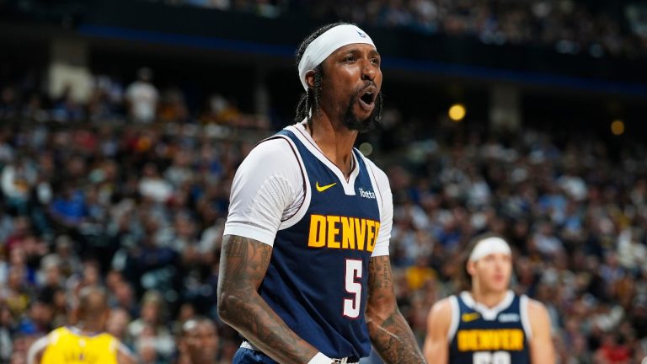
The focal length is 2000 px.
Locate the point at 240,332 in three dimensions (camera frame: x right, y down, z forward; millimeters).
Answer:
(-292, 529, 7023)

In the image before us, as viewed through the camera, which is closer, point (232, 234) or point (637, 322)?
point (232, 234)

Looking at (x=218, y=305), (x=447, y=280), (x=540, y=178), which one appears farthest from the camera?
(x=540, y=178)

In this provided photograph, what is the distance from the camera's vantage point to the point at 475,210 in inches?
1484

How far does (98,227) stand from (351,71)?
20153mm

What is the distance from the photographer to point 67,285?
77.5 feet

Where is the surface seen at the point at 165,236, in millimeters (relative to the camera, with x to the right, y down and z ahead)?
(-2199, 756, 27812)

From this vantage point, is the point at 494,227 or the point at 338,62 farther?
the point at 494,227

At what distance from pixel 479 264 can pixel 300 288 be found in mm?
7468

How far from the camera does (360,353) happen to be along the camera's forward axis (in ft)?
24.9

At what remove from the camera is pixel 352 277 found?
749 cm

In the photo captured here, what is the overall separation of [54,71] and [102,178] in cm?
1382

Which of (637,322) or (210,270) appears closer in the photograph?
(210,270)

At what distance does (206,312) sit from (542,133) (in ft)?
99.4

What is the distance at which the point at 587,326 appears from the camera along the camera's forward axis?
3203 cm

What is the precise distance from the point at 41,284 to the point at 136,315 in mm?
1178

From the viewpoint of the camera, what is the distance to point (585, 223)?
41094 mm

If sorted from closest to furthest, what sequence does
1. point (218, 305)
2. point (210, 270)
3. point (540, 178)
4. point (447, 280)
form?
point (218, 305) < point (210, 270) < point (447, 280) < point (540, 178)

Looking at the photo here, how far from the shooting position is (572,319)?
3089 centimetres

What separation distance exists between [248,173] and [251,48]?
39517mm

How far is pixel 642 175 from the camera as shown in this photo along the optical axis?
4928 centimetres

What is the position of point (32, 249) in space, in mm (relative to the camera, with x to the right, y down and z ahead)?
(-3603, 840, 24734)

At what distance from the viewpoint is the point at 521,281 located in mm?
32094
